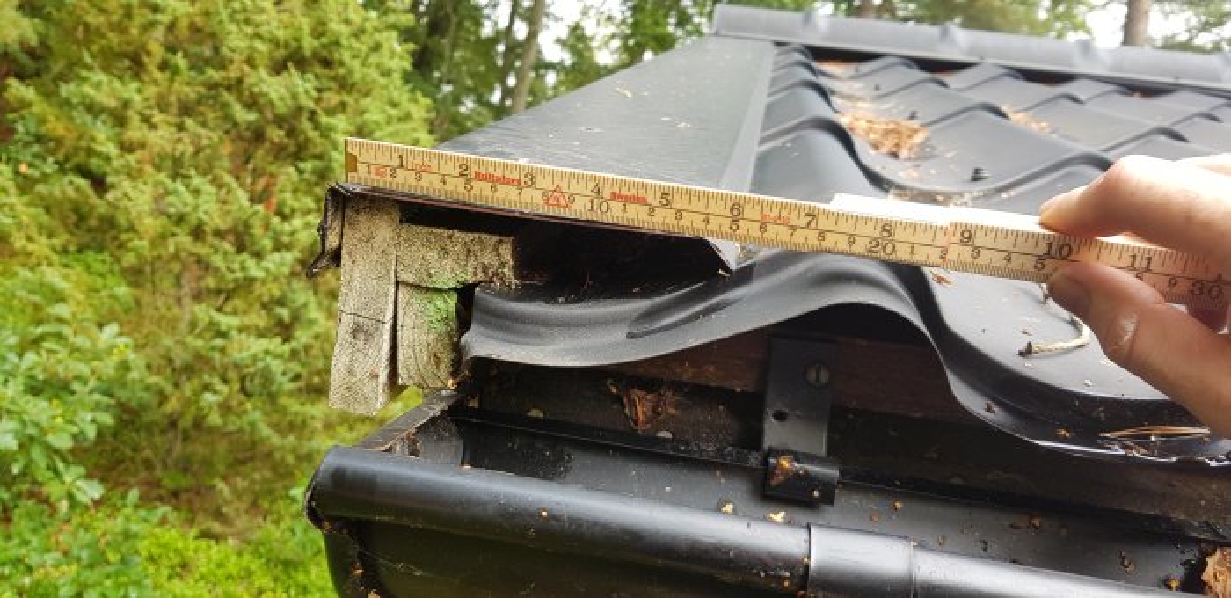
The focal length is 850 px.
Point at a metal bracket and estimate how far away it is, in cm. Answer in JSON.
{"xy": [799, 422], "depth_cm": 32.4}
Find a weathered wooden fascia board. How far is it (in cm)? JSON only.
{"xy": [366, 308], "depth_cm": 34.1}
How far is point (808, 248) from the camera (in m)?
0.32
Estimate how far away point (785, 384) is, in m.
0.33
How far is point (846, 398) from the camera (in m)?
0.34
